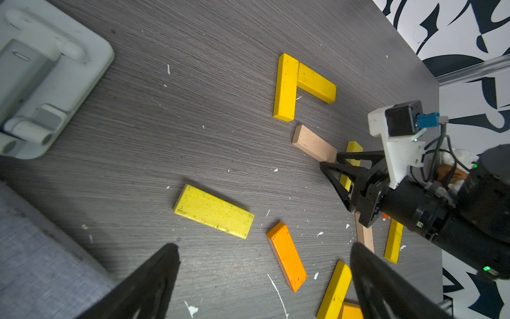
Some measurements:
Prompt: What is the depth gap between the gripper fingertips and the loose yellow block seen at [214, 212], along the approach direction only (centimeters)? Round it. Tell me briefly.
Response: About 8 centimeters.

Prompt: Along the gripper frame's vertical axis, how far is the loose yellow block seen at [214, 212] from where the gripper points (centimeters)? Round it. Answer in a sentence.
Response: It's 5 centimeters down.

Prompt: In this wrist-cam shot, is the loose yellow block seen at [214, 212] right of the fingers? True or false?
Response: false

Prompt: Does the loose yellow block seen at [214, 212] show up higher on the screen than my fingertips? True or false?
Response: True.

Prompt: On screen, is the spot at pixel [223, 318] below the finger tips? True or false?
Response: True.

